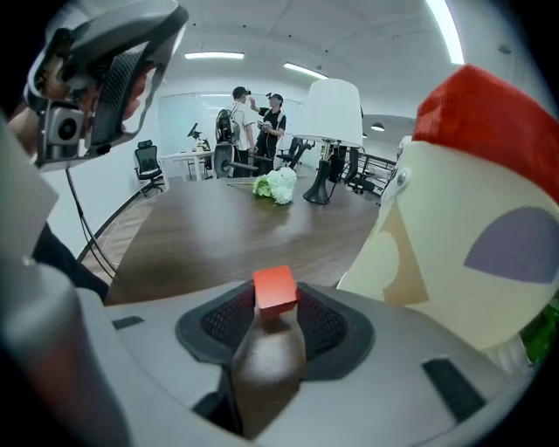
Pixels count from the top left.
How long would a straight line from the red block @ (274,289) to point (245,201) be? Reply in plain English.

I'd say 32.7 cm.

How far is it from point (329,237) over to point (266,216)? Reply in plain English.

15.8 cm or so.

Estimate the real-world distance between point (246,293) and point (352,187). Reply in plain English.

Approximately 286.2 cm.

Could you estimate how far point (329,237) is from the camera? Reply in plain English.

That's 27.8 cm.

Ranking point (223,115) and point (377,293) by distance from the camera, which comes out farther? Reply in plain English.

It would be point (223,115).

